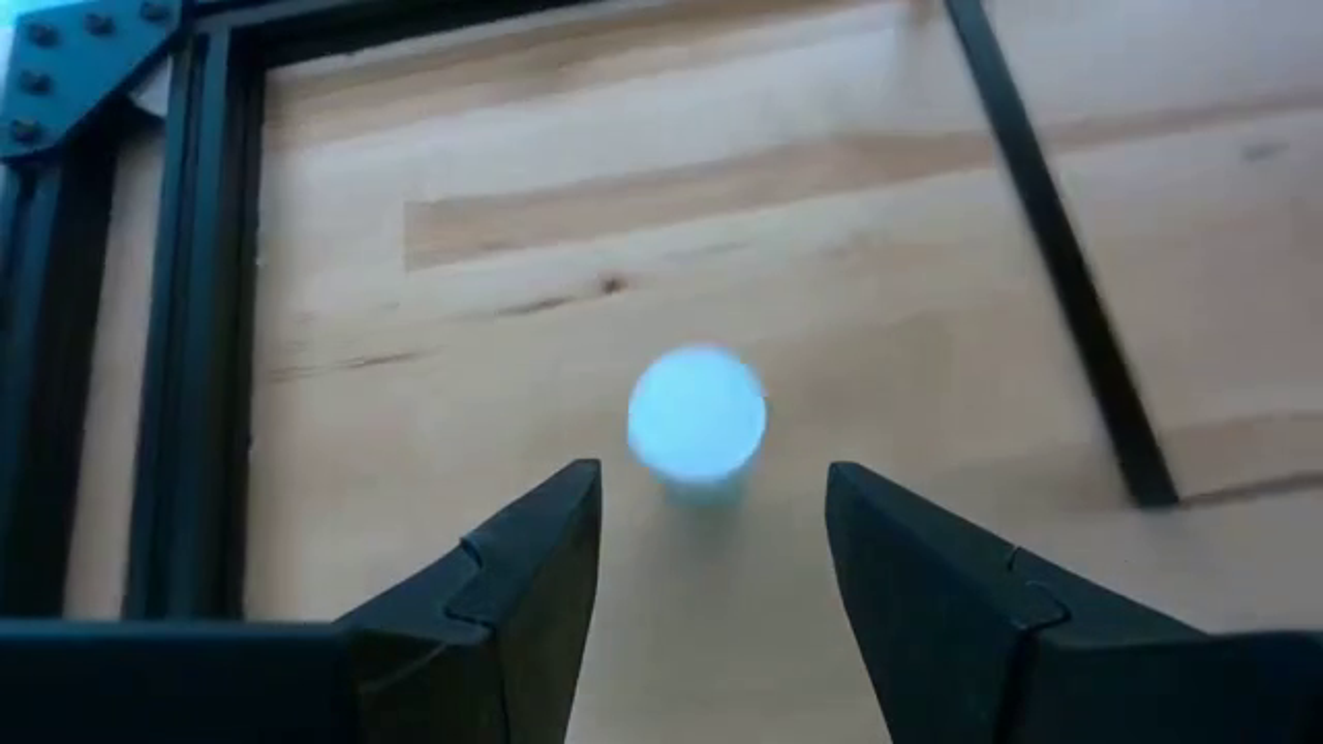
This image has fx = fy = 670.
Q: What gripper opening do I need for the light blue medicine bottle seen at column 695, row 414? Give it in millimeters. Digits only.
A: 30
